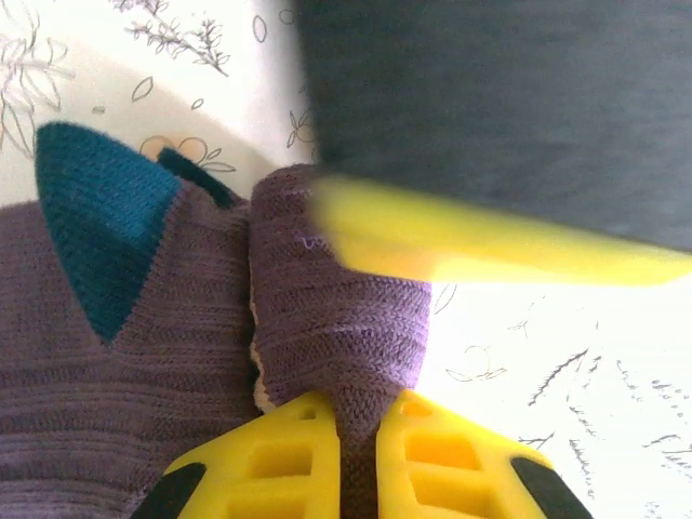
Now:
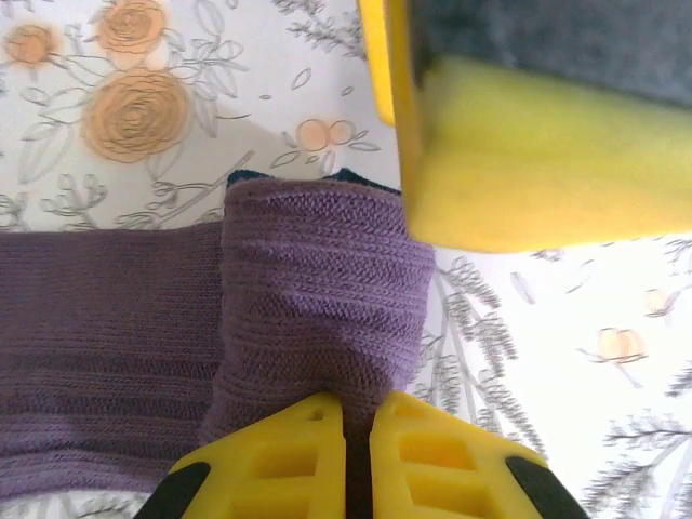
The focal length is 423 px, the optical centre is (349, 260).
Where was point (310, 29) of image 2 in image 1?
[152, 31]
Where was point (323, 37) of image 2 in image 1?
[168, 40]
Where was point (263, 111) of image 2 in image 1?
[96, 127]
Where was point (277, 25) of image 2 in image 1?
[111, 23]
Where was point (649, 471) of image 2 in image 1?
hidden
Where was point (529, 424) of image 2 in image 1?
hidden
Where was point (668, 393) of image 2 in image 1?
[527, 403]
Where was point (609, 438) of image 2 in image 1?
hidden
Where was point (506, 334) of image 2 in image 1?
hidden
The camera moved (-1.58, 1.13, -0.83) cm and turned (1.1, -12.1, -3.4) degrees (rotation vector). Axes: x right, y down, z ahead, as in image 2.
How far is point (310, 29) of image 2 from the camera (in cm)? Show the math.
Same point in image 1: (152, 31)
Lens distortion: small
With the camera's turn undone = (152, 31) rotated by (-1.1, 12.1, 3.4) degrees = (266, 48)
Parallax in x = 266 − 310 = -44 px
Pixels from centre = 266 − 349 = -83 px
Depth = (focal length × move right − pixels from centre × move ahead) / parallax = (423 × (-1.58) − (-83) × (-0.83)) / (-44) = (-668.34 − 68.89) / (-44) = -737.23 / (-44) = 16.8 cm
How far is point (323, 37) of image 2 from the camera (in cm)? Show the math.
Same point in image 1: (168, 40)
Lens distortion: small
With the camera's turn undone = (168, 40) rotated by (-1.1, 12.1, 3.4) degrees = (279, 56)
Parallax in x = 279 − 323 = -44 px
Pixels from centre = 279 − 349 = -70 px
Depth = (focal length × move right − pixels from centre × move ahead) / parallax = (423 × (-1.58) − (-70) × (-0.83)) / (-44) = (-668.34 − 58.1) / (-44) = -726.44 / (-44) = 16.5 cm
